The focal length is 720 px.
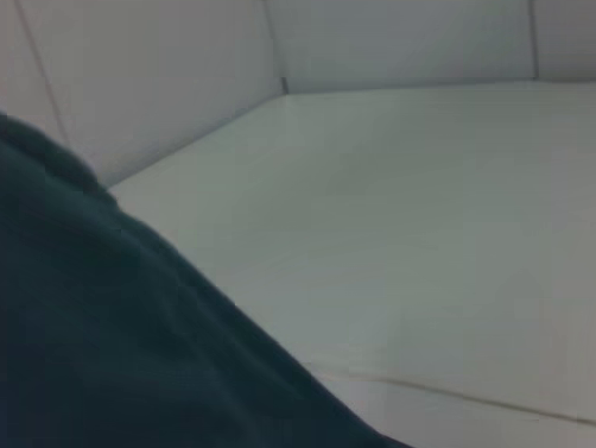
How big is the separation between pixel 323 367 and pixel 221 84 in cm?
75.2

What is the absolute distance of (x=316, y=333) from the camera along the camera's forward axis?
1.624 ft

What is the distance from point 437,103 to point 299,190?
31.0 cm

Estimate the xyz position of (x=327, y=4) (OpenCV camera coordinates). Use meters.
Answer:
(0.044, -0.332, 1.085)

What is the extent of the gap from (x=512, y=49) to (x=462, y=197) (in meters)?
0.371

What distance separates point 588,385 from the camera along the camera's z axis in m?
0.382

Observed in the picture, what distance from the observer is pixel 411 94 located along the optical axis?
106.8 cm

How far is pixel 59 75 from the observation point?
35.78 inches

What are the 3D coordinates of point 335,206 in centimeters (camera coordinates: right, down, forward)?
(3.7, -1.8, 71.8)

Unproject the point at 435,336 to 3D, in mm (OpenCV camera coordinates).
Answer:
(87, 72, 458)

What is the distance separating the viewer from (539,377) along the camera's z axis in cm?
39.8

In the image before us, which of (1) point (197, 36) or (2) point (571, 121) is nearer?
(2) point (571, 121)

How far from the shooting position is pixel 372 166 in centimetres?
80.5

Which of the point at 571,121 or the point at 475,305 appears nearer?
the point at 475,305

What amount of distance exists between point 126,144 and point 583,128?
1.942 feet

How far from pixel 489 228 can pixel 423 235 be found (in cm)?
5.4

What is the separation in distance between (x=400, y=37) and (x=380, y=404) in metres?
0.736

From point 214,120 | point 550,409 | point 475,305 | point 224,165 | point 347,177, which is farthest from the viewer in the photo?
point 214,120

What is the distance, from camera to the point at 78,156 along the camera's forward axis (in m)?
0.945

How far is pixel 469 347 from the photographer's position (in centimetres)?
43.9

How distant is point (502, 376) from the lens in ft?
1.333

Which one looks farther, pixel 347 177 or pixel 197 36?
pixel 197 36

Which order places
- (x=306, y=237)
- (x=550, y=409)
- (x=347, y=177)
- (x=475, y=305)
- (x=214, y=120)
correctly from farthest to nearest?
(x=214, y=120) > (x=347, y=177) > (x=306, y=237) > (x=475, y=305) > (x=550, y=409)
